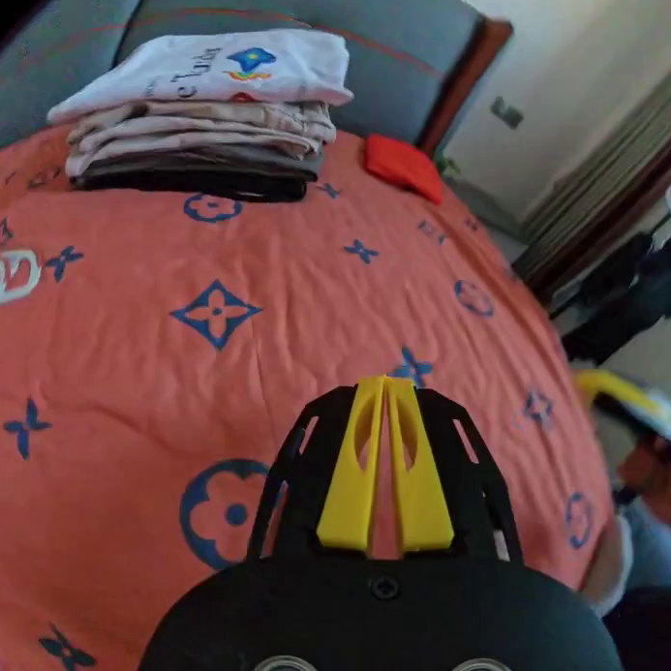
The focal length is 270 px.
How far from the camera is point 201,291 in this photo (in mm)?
197

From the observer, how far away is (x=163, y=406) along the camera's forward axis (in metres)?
0.14

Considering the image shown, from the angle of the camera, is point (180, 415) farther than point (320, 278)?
No

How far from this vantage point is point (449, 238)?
0.40 meters

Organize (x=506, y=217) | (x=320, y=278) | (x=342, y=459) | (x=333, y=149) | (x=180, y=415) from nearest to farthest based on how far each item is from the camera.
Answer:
(x=342, y=459)
(x=180, y=415)
(x=320, y=278)
(x=333, y=149)
(x=506, y=217)

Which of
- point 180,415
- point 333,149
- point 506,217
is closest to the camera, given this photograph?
point 180,415

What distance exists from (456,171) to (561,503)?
1.02 m

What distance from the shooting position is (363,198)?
0.38 m

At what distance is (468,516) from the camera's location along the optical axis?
0.05 m

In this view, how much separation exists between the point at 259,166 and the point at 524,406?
39.4 cm

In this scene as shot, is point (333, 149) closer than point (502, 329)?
No

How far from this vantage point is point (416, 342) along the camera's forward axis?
0.758ft

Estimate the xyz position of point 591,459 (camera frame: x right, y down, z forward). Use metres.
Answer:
(0.320, 0.146, 0.219)

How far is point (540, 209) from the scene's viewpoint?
3.156ft

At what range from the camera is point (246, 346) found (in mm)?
180

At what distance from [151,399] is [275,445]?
7.9cm

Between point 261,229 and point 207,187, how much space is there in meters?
0.10

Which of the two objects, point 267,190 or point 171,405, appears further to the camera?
point 267,190

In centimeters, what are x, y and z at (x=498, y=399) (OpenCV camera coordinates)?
(15.3, 5.7, 22.2)

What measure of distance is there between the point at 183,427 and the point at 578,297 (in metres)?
1.11

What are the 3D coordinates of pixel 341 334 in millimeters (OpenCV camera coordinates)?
(4, -1, 210)

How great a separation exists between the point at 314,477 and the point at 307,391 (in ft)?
0.33

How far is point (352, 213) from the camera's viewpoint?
341 mm
